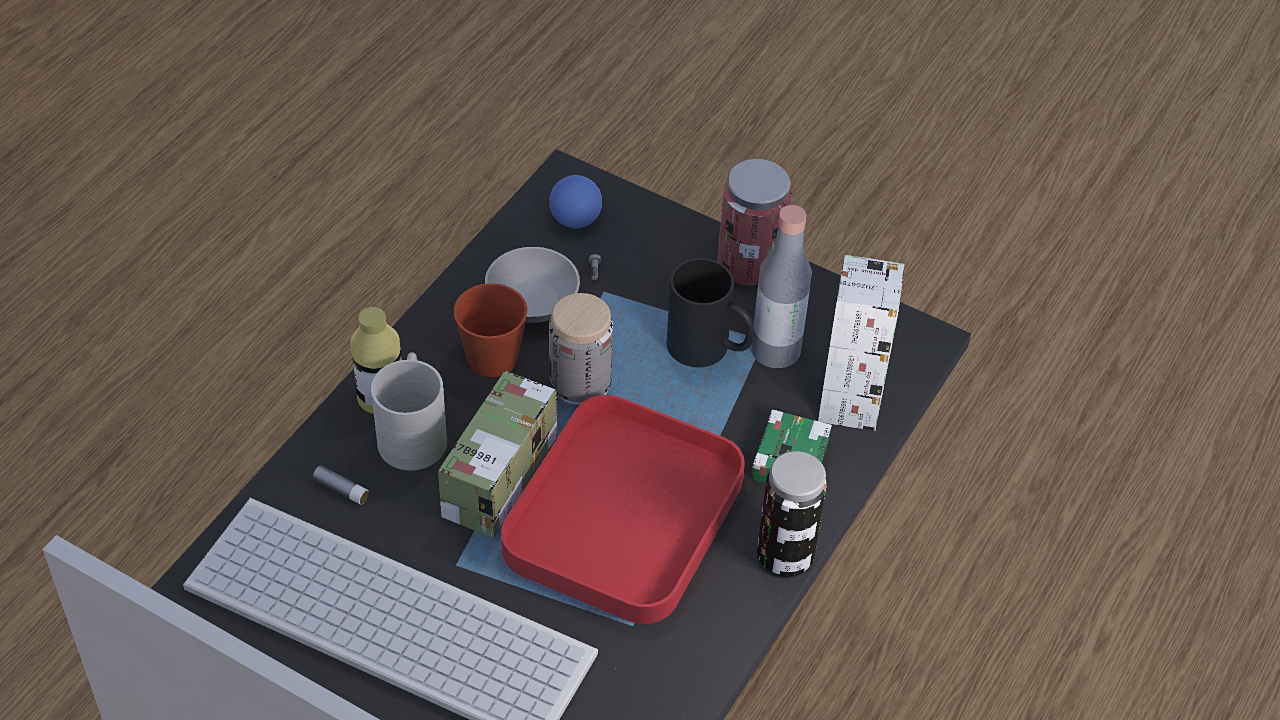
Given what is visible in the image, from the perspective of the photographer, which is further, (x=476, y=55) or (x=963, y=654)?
(x=476, y=55)

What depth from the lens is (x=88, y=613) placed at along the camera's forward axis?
1.987 metres

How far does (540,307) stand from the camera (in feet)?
7.901

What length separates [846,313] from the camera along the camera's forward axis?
2.161 meters

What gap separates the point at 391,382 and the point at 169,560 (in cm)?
95.4

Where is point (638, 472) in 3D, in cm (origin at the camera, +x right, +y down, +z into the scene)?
(-0.2, 12.8, 225.1)

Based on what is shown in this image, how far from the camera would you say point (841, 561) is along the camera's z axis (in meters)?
3.069

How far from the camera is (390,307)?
3.382 meters

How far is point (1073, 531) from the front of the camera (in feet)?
10.231

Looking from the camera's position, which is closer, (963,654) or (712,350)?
(712,350)

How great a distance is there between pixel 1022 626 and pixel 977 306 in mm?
653

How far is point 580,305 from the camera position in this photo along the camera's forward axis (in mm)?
2250

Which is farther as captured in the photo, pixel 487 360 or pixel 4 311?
pixel 4 311

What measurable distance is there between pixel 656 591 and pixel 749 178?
526 mm

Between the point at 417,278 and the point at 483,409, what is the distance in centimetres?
126.5

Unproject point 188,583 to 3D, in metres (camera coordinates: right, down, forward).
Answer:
(-0.485, 0.240, 2.123)

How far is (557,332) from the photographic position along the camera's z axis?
2234mm
